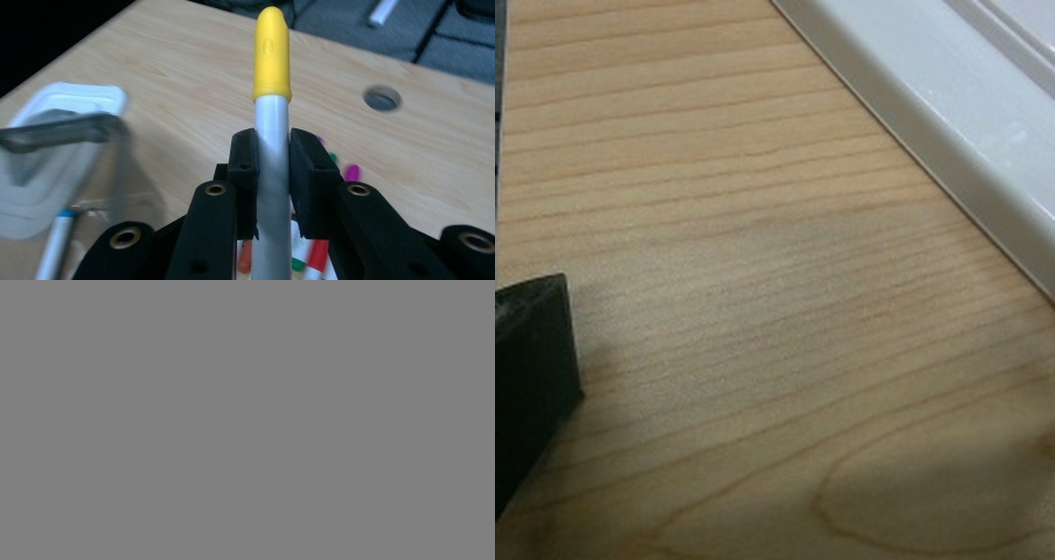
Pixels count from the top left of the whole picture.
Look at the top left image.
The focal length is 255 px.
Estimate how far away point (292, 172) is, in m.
0.093
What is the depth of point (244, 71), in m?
0.412
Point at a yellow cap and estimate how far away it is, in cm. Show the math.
Position in the image: (271, 52)
Endpoints: (255, 53), (288, 54)
Apparent span = √((288 − 255)² + (54 − 53)²) = 33 px
Real span ≈ 1.5 cm
Depth = focal length × real span / apparent span = 255 × 1.5 / 33 = 11.6 cm
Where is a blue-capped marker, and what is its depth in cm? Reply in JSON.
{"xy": [55, 233], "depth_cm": 28.3}
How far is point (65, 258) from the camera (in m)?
0.280
